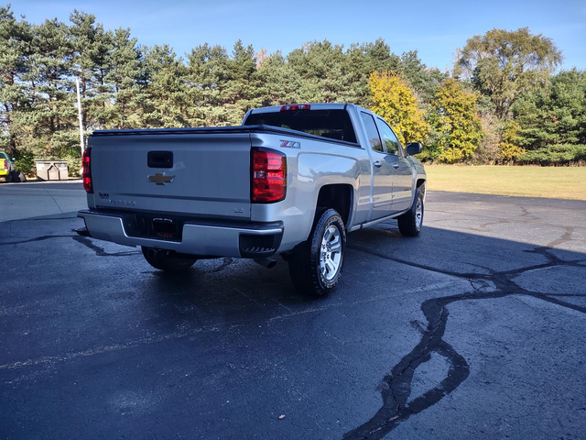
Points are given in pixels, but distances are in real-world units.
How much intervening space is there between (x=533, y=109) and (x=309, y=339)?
55.5 m

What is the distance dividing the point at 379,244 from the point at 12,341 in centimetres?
515

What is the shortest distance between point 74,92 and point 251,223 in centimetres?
3948

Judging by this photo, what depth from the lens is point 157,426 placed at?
7.52ft

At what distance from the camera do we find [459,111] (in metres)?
51.0

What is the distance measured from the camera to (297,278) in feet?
14.0

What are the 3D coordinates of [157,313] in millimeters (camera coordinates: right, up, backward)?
(-1189, -827, -3920)

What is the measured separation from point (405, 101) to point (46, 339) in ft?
158

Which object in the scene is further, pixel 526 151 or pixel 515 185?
pixel 526 151

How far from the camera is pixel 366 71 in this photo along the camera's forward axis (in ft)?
175

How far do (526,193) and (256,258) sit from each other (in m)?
16.1

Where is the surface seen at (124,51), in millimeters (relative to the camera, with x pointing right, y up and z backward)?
(-14639, 14639, -38781)

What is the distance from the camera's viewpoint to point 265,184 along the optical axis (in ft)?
11.4

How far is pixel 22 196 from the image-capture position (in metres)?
15.1

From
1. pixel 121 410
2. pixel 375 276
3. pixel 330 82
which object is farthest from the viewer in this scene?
pixel 330 82

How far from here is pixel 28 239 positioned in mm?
7332

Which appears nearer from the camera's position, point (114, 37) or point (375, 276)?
point (375, 276)

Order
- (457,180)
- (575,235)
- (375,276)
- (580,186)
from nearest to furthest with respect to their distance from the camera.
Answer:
(375,276)
(575,235)
(580,186)
(457,180)

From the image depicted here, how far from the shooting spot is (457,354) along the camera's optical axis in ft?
10.3

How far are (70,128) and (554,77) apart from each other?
51.2 meters

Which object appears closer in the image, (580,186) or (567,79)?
(580,186)

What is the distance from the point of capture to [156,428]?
2277 millimetres

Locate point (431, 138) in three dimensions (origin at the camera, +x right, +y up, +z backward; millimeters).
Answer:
(16664, 9734, -53469)
